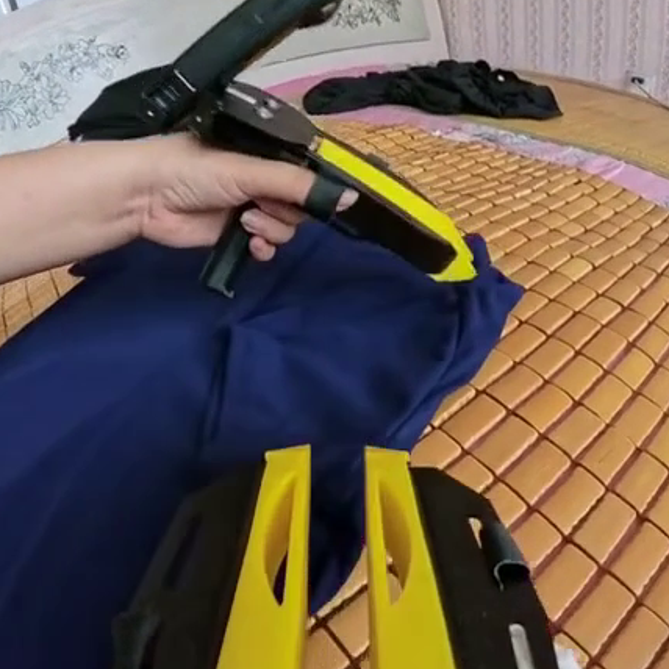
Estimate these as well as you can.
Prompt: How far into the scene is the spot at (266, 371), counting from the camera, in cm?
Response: 29.7 centimeters

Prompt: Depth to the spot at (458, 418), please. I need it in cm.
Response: 25.4 centimeters

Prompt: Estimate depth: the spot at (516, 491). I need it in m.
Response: 0.209 meters

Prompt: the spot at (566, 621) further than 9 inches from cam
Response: no

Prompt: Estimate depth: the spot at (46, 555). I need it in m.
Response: 0.203 meters

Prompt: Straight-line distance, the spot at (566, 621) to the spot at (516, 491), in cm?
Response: 7.3 centimeters

